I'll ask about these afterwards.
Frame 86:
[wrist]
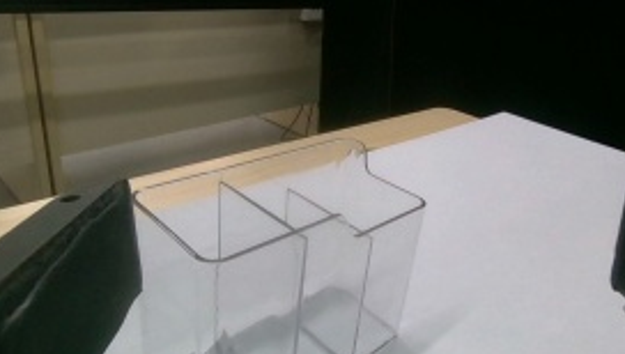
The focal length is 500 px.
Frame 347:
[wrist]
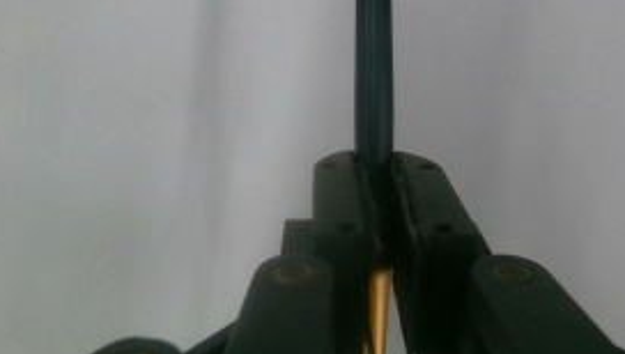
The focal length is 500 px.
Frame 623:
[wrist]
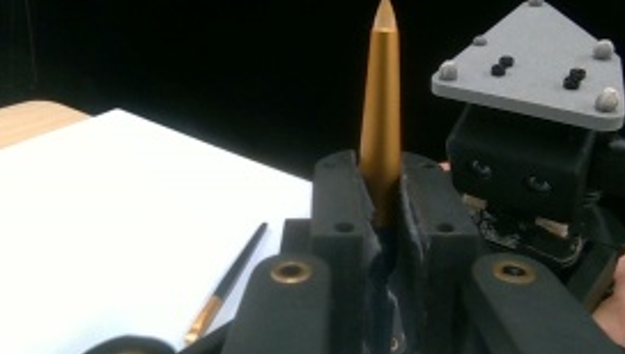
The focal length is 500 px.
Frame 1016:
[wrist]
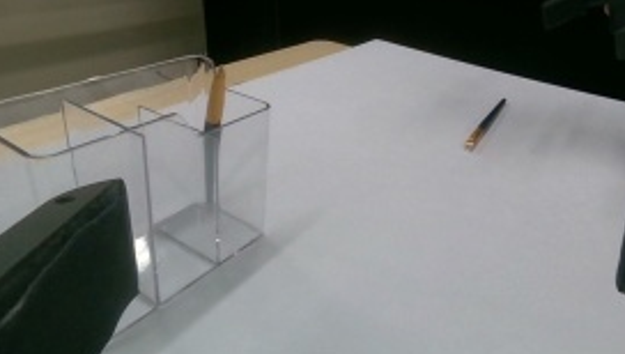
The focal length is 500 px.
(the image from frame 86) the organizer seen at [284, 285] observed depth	7.6 in
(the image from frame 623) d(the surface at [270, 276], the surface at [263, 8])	47.2 in
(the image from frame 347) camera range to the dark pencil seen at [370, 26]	3.4 in
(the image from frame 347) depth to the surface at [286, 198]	6.4 in
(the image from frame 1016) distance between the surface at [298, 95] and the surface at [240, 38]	45.6 in
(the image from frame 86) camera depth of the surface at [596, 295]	13.2 in
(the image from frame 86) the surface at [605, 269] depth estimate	14.3 in
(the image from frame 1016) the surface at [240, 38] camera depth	63.1 in
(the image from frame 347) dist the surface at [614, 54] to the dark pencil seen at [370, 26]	5.0 in
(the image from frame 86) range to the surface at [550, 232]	16.0 in
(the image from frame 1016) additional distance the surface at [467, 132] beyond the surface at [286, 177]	3.8 in
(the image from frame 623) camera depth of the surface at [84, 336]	11.1 in
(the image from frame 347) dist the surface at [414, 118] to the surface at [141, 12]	3.7 in
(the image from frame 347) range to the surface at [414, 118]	6.5 in
